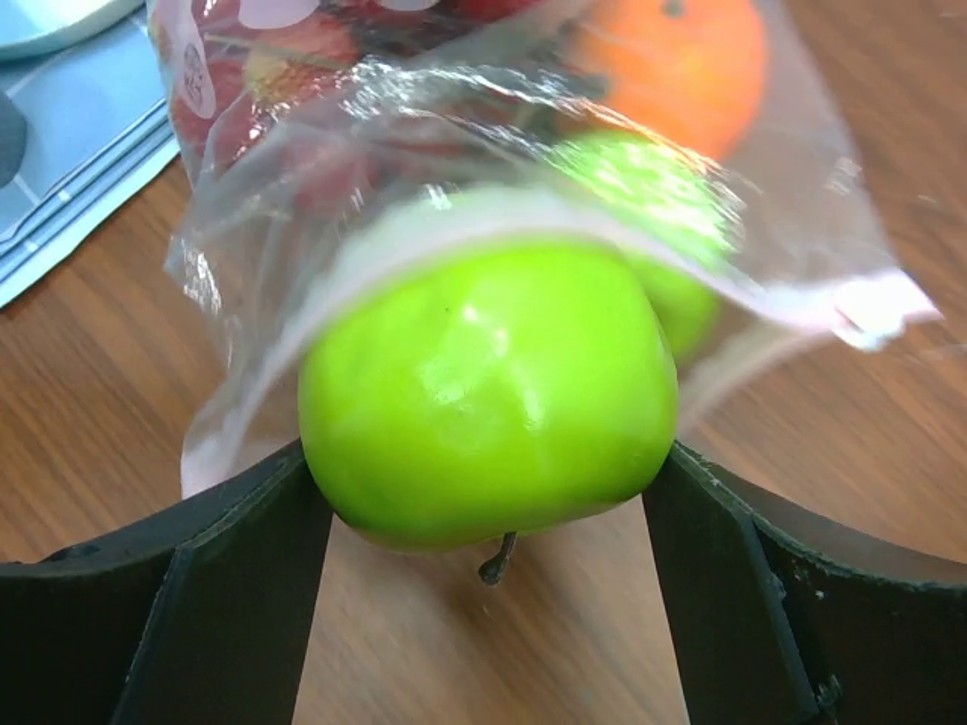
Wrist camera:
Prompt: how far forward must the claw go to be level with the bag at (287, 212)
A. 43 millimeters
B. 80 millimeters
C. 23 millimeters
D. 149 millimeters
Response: A

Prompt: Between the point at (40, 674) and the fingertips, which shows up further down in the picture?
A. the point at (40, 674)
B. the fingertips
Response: A

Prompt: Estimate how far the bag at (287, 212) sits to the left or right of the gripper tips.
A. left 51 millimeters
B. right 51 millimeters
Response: A

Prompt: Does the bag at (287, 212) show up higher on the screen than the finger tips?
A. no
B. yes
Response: B

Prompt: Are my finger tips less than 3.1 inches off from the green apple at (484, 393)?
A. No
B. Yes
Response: B

